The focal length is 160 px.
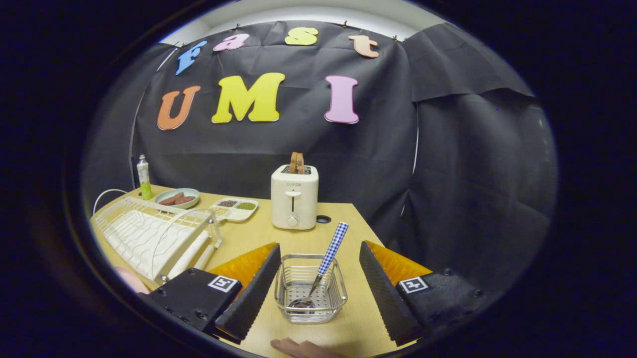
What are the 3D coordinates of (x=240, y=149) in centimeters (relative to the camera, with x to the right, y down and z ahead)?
(-38.4, -17.8, 65.7)

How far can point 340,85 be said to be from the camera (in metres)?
0.655

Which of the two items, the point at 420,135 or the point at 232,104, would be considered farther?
the point at 420,135

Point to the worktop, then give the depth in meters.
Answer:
[278,239], 0.361 meters

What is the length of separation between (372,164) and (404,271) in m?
0.735

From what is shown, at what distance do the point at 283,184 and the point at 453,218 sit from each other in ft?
2.243

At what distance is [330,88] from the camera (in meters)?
0.654

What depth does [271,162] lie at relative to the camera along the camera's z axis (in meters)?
0.696

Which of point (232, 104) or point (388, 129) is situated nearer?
point (232, 104)

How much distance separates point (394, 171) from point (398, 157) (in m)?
0.088

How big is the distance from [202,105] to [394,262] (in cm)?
97.9

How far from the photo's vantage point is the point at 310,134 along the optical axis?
0.695 m

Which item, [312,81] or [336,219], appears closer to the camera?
[336,219]

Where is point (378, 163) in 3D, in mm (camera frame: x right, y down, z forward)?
(283, -114, 773)

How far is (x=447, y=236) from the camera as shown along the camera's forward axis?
0.505m

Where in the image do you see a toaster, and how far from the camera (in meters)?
(294, 197), 0.382 meters

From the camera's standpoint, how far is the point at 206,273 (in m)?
0.064

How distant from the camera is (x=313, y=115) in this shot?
676 millimetres

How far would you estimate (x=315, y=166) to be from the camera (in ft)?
2.417
